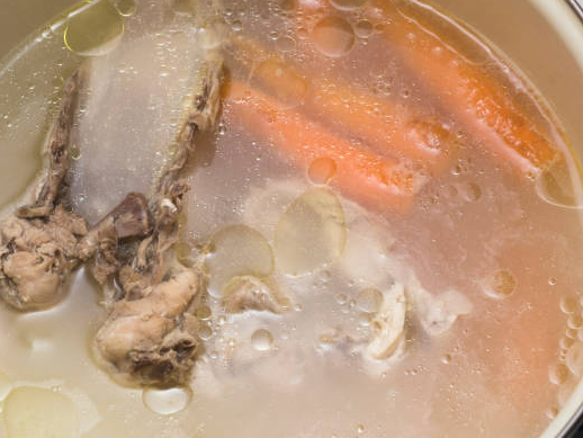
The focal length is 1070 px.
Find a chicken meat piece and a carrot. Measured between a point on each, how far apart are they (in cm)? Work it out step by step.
Chicken meat piece: at (153, 274), depth ~ 33.8 cm
Carrot: at (352, 110), depth ~ 36.4 cm
Difference across the image ~ 8.4 cm
Depth difference = 36.4 - 33.8 = 2.6 cm
Straight-line distance = sqrt(difference across the image**2 + depth difference**2) = sqrt(8.4**2 + 2.6**2) = 8.8 cm
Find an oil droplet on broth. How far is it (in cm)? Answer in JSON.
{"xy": [95, 29], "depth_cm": 37.0}
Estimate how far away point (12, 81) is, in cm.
36.4
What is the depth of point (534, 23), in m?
0.35
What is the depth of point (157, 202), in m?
0.35
